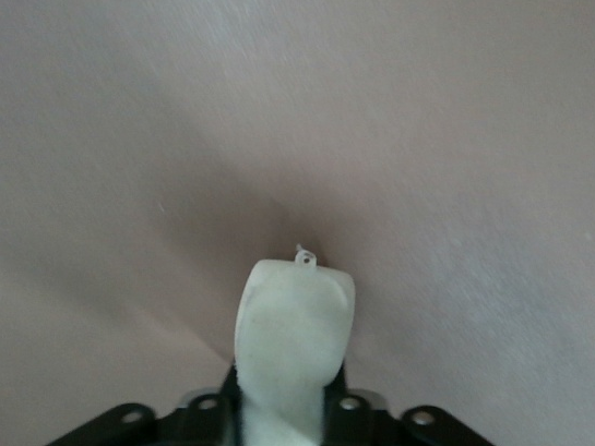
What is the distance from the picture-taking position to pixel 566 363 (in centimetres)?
16.9

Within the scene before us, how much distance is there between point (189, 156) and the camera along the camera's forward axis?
0.151 meters

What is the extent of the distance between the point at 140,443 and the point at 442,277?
115 mm

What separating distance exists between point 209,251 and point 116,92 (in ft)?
0.208

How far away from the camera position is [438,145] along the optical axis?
0.487ft

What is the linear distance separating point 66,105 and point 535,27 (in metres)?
0.161

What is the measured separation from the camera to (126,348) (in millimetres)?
170

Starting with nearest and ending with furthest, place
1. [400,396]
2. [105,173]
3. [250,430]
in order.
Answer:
[250,430] → [105,173] → [400,396]

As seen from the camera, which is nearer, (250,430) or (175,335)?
(250,430)

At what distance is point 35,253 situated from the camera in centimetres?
16.1

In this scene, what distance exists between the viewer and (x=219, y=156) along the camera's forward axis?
0.151 m

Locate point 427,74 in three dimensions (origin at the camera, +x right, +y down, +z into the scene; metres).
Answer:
(0.044, -0.051, 0.143)

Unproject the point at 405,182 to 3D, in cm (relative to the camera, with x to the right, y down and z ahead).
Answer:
(3.9, -1.5, 15.2)

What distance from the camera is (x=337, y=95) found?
145 mm

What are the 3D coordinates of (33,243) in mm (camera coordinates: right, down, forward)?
(-98, 8, 160)

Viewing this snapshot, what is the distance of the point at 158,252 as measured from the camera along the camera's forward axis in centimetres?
16.0

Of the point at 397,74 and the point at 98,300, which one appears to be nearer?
the point at 397,74

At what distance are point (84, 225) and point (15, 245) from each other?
28mm

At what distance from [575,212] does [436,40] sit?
8.2 centimetres

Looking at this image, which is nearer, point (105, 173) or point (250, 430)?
point (250, 430)

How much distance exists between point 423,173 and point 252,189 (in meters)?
0.062

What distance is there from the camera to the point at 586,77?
0.142 meters

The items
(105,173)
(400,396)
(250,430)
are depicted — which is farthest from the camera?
(400,396)
